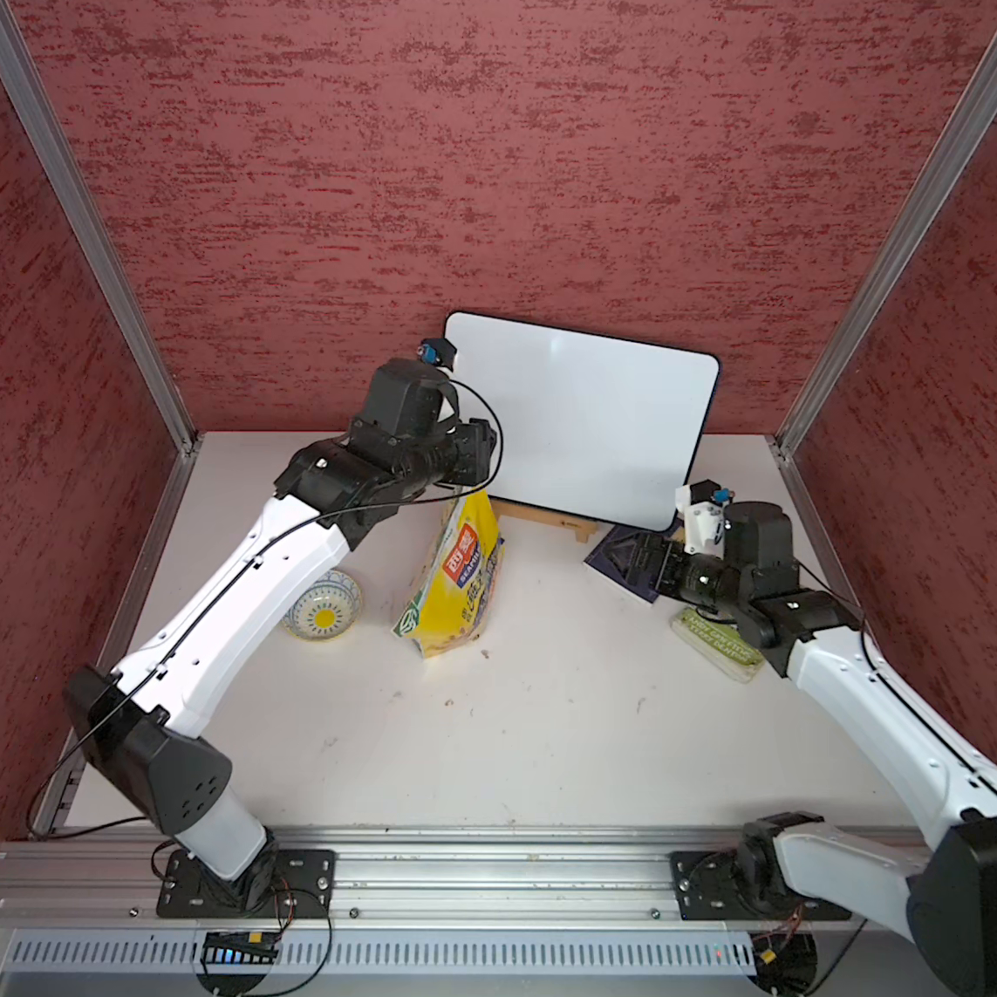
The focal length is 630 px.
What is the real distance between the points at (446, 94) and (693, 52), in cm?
30.5
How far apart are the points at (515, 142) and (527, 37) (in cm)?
11.7
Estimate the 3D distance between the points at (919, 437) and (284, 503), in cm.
92.8
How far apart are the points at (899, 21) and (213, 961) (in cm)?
136.7
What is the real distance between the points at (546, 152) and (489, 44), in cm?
14.8
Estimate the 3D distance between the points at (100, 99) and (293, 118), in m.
0.246
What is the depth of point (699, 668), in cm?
94.0
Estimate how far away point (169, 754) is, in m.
0.401
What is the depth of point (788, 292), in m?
1.032
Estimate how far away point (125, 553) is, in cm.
106.1
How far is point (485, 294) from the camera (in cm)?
102.6
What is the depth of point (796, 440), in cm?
124.7
